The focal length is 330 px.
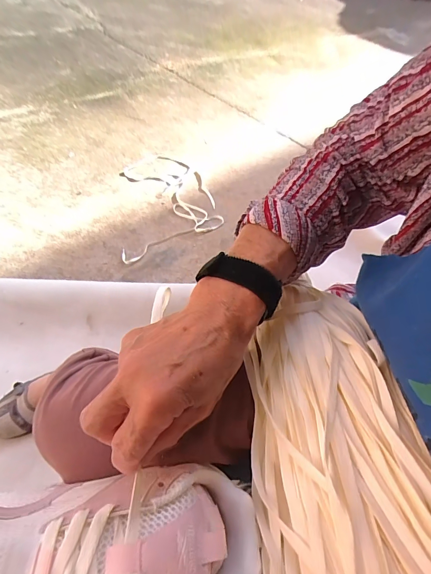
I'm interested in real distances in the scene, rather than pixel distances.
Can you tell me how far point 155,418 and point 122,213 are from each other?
98.7 cm

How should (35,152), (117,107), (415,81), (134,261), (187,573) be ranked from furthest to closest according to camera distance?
1. (117,107)
2. (35,152)
3. (134,261)
4. (415,81)
5. (187,573)

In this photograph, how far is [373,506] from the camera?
0.22 metres

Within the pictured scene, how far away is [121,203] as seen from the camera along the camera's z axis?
113.6 centimetres

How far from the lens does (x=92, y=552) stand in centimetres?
19.4

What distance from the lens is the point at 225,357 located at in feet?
0.71

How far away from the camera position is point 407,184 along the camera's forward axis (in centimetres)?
26.6

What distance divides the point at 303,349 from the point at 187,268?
0.69 m

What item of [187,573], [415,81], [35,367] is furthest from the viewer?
[35,367]

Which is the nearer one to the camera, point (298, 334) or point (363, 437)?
point (363, 437)

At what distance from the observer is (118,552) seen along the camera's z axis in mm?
196

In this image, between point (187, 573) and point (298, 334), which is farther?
point (298, 334)

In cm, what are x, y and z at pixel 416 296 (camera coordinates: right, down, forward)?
(13.2, 0.6, 21.7)

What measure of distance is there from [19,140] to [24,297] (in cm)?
101.8

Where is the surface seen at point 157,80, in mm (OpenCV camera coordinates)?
(-364, -1301, 2084)

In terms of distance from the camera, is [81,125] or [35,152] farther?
[81,125]

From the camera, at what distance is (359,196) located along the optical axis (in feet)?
0.95

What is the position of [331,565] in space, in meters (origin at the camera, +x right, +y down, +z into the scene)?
(0.074, 0.177, 0.210)

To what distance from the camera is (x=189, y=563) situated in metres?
0.20

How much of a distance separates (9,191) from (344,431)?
1305mm

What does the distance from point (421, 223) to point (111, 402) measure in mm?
261

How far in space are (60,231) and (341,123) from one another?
0.97 m

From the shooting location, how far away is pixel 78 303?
0.78 metres
